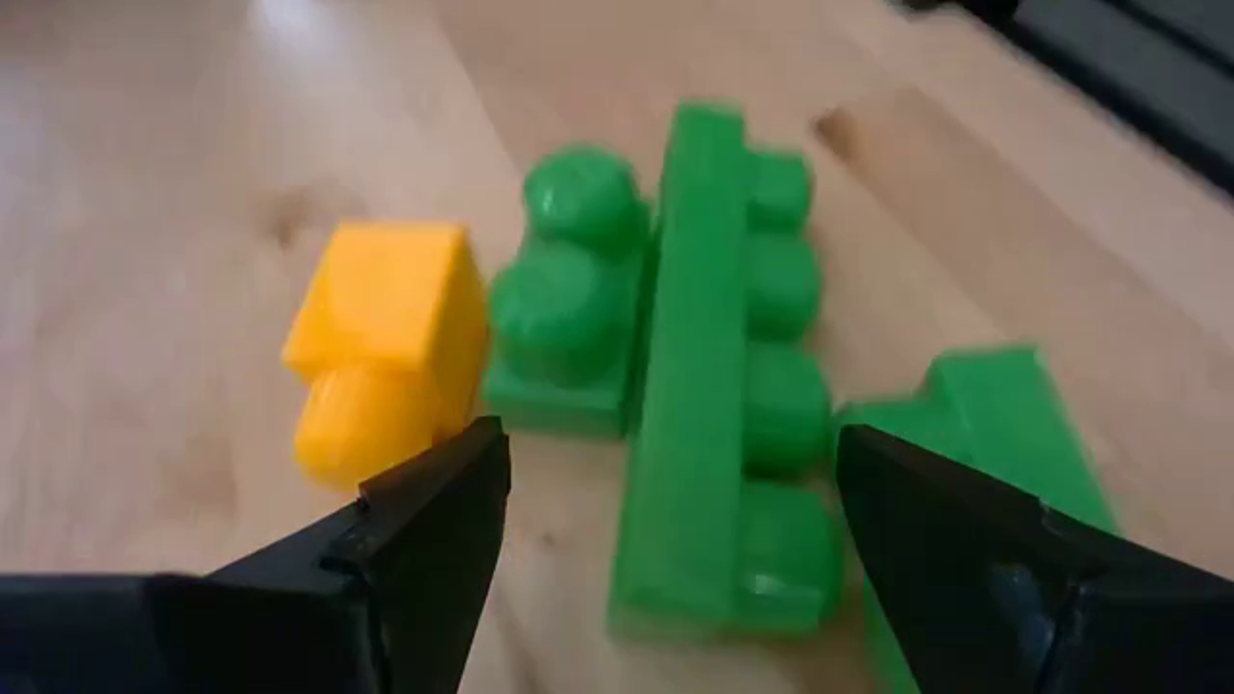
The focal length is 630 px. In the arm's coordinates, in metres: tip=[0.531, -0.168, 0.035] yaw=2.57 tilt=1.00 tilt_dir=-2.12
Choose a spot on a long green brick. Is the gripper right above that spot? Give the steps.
Long green brick: at (718, 386)
Spot straight below the gripper: (679, 461)
Offset right in the image ≈ 0.008 m
Offset up in the image ≈ 0.013 m
Image right, in the arm's axes = (cos(yaw), sin(yaw)) = (cos(2.57), sin(2.57)) = (-0.841, 0.541)
Image up, in the arm's axes = (-sin(yaw), cos(yaw)) = (-0.541, -0.841)
Move = offset right · image right + offset up · image up = 0.008 · (-0.841, 0.541) + 0.013 · (-0.541, -0.841) = (-0.014, -0.007) m
Target = tip + move = (0.531, -0.168) + (-0.014, -0.007) = (0.517, -0.175) m
Length of the move = √((-0.014)² + (-0.007)²) = 0.016 m
Lined up (within 0.02 m)? 0.016 < 0.02, so yes
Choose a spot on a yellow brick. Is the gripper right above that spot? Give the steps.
Yellow brick: at (378, 338)
Spot straight below the gripper: (679, 461)
Offset right in the image ≈ -0.058 m
Offset up in the image ≈ 0.026 m
Image right, in the arm's axes = (cos(yaw), sin(yaw)) = (cos(2.57), sin(2.57)) = (-0.841, 0.541)
Image up, in the arm's axes = (-sin(yaw), cos(yaw)) = (-0.541, -0.841)
Move = offset right · image right + offset up · image up = -0.058 · (-0.841, 0.541) + 0.026 · (-0.541, -0.841) = (0.035, -0.053) m
Target = tip + move = (0.531, -0.168) + (0.035, -0.053) = (0.566, -0.221) m
Length of the move = √(0.035² + (-0.053)²) = 0.064 m
Lined up (within 0.02 m)? 0.064 ≥ 0.02, so no
